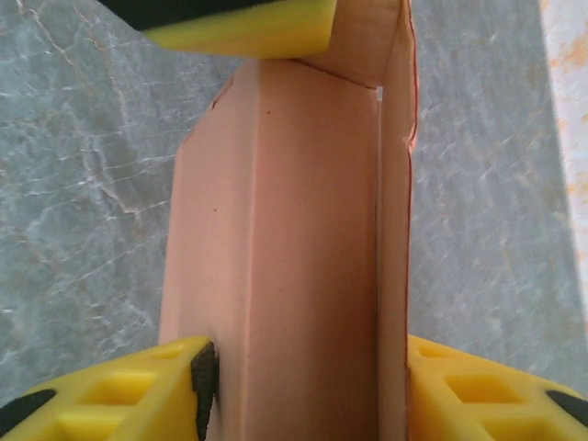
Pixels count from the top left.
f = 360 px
Can you tell me whether pixel x=157, y=332 or pixel x=197, y=349 is closer to the camera? Tell me briefly. -> Pixel x=197, y=349 is nearer the lens.
The paper box at pixel x=294, y=258 — depth, in cm? Tell me briefly. -> I'd say 8.4 centimetres.
Order pixel x=102, y=340 and pixel x=390, y=332 by distance to the camera: which is closest? Tell me briefly. -> Pixel x=390, y=332, I think.
From this vantage point, how far off is pixel x=359, y=24, in cm? Tell me briefly. -> 8.2 centimetres, roughly.
what's the real distance pixel x=197, y=349 to the paper box at pixel x=294, y=258
Give it in cm. Tell me briefly. -> Approximately 3.0 centimetres.
What's the depth to pixel x=286, y=39, in cm? Tell me briefly. -> Roughly 6.6 centimetres.
Distance of pixel x=280, y=213 from camera < 10 centimetres? Write 1 for yes and 0 for no. -> 1
